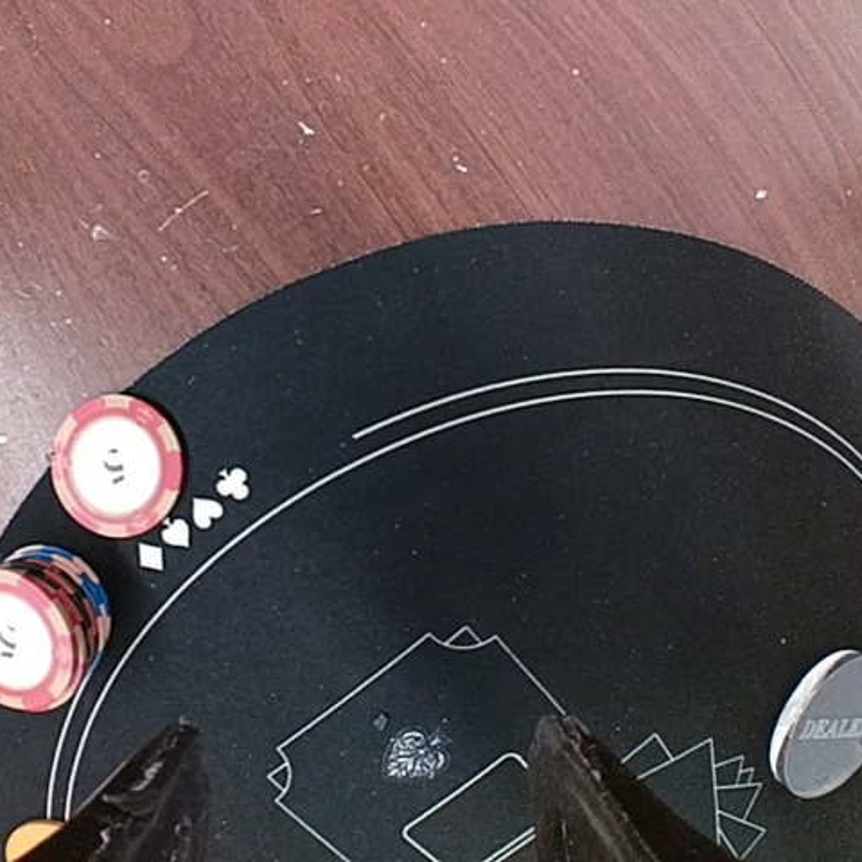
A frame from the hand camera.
(1) Is the red-and-white chip at [119, 458] located on the left relative to the gripper in this image?
a) No
b) Yes
Solution: b)
(2) how far to the grey DEALER button at [832, 719] from gripper tips in each direction
a) 178 mm right, 81 mm up, 45 mm forward
b) 178 mm left, 81 mm down, 45 mm forward
c) 178 mm right, 81 mm down, 45 mm forward
d) 178 mm left, 81 mm up, 45 mm forward
Solution: c)
(3) Tell me the along-axis distance from the gripper's tips to the red-and-white chip at [119, 458].
a) 154 mm
b) 80 mm
Solution: b)
(4) Vertically, in the tool's frame, how far is it from the tool tip's line to the red-and-white chip at [119, 458]? (in mm) A rough figure will do.
Solution: 15 mm up
